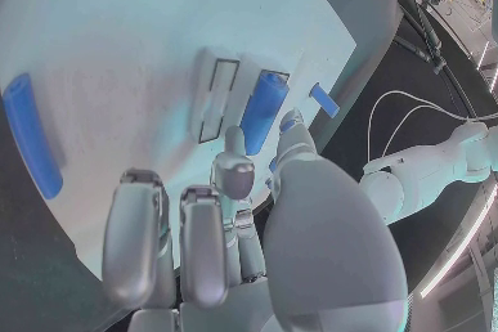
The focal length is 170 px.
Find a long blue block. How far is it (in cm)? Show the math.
Location: (261, 110)
Opposite edges: (247, 106), (274, 118)
Apparent size = √((274 − 247)² + (118 − 106)²) = 30 px
Real size ≈ 2.4 cm
Distance = focal length × real size / apparent size = 170 × 2.4 / 30 = 13.6 cm
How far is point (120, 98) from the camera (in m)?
0.067
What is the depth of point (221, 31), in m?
0.090
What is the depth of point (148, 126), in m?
0.092
